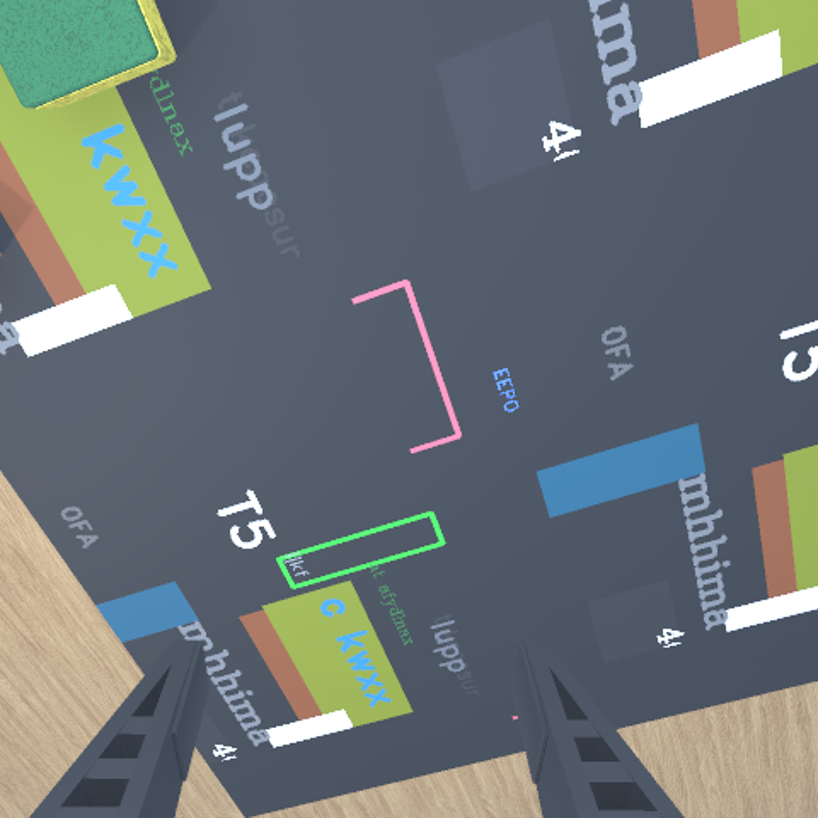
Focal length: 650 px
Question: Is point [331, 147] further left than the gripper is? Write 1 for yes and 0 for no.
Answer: 1

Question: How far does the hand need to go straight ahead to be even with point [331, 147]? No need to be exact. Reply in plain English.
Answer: Still 27 cm.

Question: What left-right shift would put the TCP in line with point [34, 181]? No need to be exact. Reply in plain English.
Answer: 16 cm left.

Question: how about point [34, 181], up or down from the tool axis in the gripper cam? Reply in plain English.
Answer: Go up to aim at point [34, 181].

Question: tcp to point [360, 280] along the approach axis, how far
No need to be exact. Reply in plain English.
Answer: Estimated 27 cm.

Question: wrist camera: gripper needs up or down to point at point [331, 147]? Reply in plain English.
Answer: Needs to go up.

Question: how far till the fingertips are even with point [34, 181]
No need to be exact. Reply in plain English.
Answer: Roughly 27 cm ahead of the tips.

